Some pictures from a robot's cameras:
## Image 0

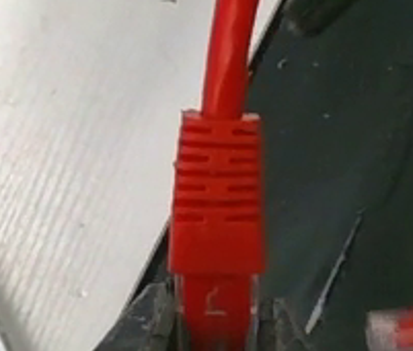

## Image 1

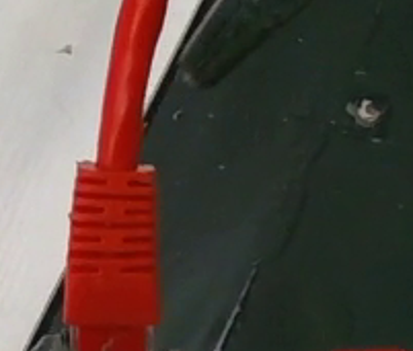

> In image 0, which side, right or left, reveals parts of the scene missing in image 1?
left
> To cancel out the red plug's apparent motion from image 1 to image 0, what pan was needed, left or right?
right
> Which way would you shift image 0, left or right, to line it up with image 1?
left
